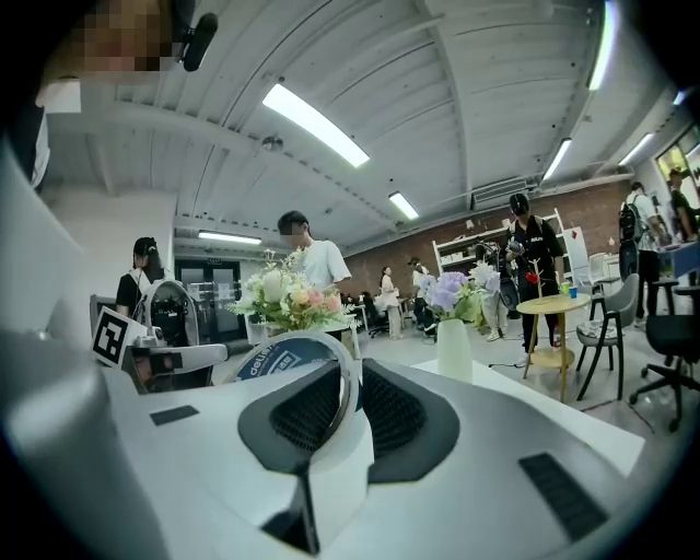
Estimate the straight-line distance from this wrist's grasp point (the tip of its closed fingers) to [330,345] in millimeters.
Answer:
11

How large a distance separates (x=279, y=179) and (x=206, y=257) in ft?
9.640

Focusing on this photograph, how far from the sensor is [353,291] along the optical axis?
17.474 ft

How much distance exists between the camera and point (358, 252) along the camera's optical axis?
5311 millimetres

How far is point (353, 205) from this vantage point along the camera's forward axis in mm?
2954

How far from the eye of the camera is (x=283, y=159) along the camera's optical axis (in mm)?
1699

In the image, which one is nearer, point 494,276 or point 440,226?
point 494,276

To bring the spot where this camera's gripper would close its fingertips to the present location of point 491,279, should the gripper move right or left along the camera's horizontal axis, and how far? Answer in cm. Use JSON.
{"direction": "right", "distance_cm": 25.1}

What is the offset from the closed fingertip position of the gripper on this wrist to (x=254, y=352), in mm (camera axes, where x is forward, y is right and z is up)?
(7, -69, -5)

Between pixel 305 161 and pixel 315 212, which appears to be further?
pixel 315 212

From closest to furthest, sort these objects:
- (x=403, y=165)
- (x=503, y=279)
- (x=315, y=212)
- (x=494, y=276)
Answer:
(x=494, y=276) → (x=503, y=279) → (x=403, y=165) → (x=315, y=212)

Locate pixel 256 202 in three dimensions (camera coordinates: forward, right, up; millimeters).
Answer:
(2511, -1645, 1327)

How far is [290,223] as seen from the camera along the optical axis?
1.041m

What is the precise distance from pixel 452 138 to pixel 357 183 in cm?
163.1

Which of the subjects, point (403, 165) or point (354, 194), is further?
point (354, 194)

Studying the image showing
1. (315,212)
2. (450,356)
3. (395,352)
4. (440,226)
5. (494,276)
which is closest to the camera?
(494,276)

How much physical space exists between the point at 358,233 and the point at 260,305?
4.630 metres

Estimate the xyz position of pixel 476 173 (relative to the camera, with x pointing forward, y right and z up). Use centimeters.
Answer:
(237.1, 238.5, 200.5)

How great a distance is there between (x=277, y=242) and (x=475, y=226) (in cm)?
473.3

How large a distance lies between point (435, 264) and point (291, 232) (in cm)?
377.7

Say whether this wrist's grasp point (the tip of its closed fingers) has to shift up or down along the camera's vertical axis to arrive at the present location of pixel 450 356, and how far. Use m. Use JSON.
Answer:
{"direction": "down", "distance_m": 0.104}

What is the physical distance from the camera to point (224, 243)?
3.374 m

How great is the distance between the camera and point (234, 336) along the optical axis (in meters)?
4.029

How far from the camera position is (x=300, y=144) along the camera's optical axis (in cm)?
162.7

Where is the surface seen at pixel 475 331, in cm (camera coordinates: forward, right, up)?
(254.9, 229.5, -98.2)

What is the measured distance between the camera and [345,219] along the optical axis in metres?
3.810

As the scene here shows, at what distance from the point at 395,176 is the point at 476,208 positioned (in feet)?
7.811
